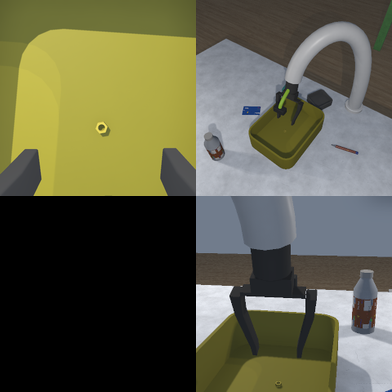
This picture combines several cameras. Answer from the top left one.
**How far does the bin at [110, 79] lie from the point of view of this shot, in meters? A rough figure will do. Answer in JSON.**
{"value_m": 0.16}

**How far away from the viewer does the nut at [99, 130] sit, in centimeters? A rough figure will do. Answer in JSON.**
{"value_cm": 16}

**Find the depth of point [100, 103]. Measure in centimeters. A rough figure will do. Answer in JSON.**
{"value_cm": 16}

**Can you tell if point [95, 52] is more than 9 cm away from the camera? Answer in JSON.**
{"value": true}

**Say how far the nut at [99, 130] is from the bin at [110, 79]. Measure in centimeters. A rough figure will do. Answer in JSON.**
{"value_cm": 5}

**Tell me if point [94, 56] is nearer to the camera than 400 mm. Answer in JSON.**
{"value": true}

